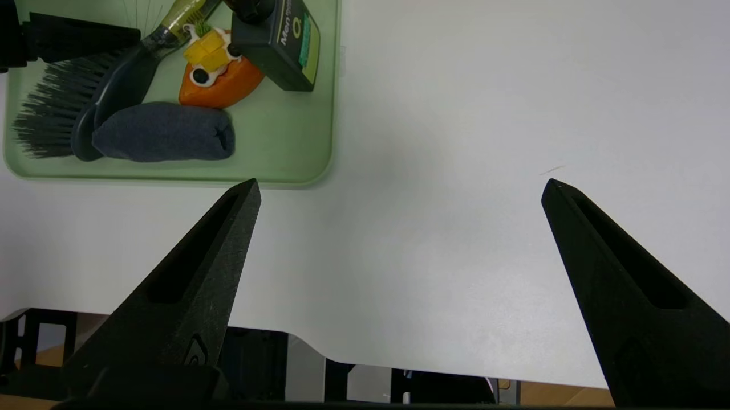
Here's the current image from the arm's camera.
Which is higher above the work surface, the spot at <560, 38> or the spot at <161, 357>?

the spot at <161, 357>

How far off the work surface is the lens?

roughly 349 millimetres

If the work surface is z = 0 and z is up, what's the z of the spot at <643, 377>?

roughly 269 millimetres

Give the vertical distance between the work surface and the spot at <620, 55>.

roughly 0 millimetres

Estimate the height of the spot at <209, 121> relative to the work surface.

roughly 40 millimetres

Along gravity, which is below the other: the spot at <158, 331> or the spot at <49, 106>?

the spot at <49, 106>

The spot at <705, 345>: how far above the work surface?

roughly 275 millimetres

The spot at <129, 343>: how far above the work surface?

roughly 291 millimetres

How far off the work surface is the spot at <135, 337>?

roughly 290 millimetres

